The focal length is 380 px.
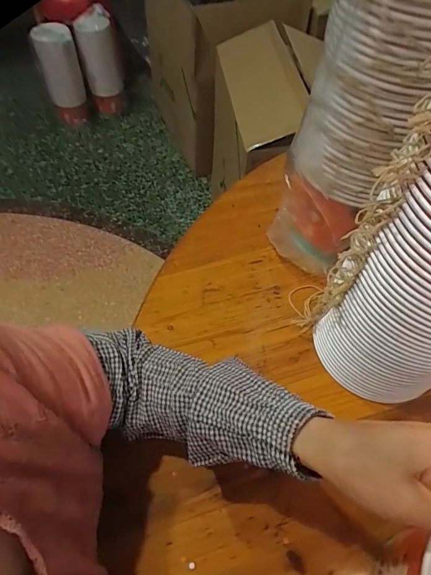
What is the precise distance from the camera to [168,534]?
384 millimetres

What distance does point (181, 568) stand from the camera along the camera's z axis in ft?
1.209

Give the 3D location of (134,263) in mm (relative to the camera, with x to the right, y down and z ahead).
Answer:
(-313, -95, 1493)

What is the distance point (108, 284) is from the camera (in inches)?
55.50

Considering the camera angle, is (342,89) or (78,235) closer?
(342,89)

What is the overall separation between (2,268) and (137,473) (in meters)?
1.201

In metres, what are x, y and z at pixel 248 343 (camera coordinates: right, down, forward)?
(0.044, 0.074, 0.509)

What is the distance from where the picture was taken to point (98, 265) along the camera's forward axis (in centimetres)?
146.8

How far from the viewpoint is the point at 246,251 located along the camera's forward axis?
0.594 meters

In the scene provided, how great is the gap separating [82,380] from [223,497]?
20.2 centimetres

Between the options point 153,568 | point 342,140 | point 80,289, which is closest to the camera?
point 153,568

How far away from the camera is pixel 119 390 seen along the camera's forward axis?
1.172ft

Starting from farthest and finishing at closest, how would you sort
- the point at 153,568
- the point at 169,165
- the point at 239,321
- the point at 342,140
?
the point at 169,165, the point at 239,321, the point at 342,140, the point at 153,568

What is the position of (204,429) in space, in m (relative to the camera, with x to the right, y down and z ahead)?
(-0.009, 0.116, 0.316)

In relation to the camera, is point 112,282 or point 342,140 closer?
point 342,140

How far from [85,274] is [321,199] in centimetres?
112.9

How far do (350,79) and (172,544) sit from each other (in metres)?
0.484

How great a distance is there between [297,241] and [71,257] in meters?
1.103

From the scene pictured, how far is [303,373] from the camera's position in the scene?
0.489 m

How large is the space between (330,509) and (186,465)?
0.157 metres

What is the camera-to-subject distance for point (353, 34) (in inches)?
13.01

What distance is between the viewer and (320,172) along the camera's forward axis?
1.506ft
